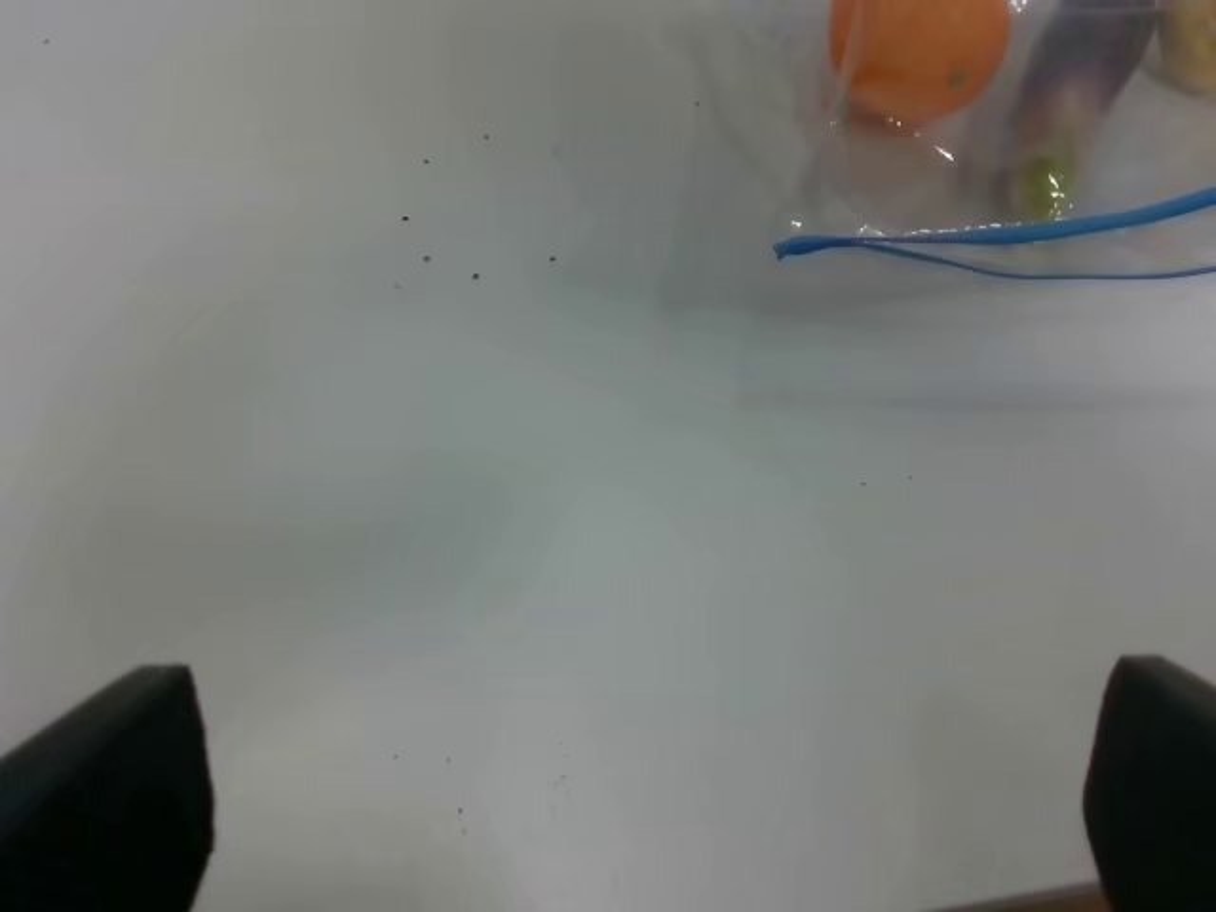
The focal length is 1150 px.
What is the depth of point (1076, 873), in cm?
29.8
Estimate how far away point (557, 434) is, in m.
0.344
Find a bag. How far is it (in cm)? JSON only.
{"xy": [998, 137], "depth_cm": 39.7}
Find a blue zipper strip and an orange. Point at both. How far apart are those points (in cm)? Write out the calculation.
Blue zipper strip: at (1002, 236), depth ≈ 38.0 cm
Orange: at (914, 61), depth ≈ 38.1 cm
Gap across the image ≈ 6.4 cm
Depth gap = 38.1 - 38.0 = 0.1 cm
Straight-line distance = sqrt(gap across the image^2 + depth gap^2) = sqrt(6.4^2 + 0.1^2) = 6.4 cm
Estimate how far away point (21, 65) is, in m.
0.399
